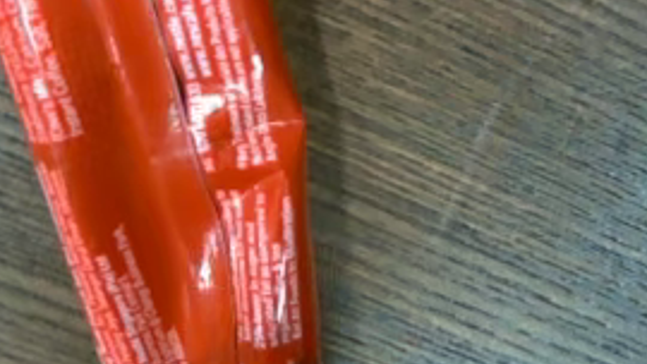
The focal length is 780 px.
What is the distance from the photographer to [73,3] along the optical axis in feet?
0.254

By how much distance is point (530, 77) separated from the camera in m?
0.090

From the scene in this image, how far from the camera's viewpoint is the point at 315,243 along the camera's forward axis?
0.314 ft

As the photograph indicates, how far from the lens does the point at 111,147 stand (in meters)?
0.082

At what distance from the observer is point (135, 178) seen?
0.275ft

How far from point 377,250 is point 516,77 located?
26 millimetres

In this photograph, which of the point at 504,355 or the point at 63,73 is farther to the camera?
the point at 504,355

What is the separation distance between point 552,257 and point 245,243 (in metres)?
0.039

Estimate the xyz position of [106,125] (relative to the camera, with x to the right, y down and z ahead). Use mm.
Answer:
(-23, -6, 82)

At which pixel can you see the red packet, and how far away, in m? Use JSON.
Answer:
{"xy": [144, 120], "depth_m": 0.082}

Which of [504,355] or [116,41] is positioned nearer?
[116,41]

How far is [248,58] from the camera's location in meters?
0.080

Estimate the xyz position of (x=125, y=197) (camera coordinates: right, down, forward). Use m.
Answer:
(-0.022, 0.002, 0.084)

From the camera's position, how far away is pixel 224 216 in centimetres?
8.4

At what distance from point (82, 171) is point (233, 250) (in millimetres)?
18

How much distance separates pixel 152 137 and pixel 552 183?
0.047 metres

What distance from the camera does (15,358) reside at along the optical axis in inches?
3.89
